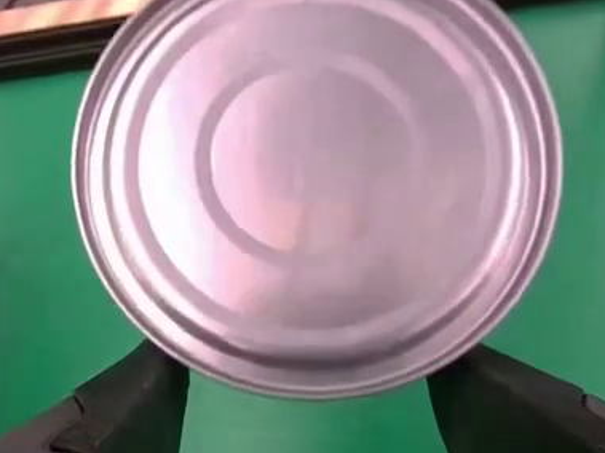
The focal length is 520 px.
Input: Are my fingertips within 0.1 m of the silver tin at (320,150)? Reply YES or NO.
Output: YES
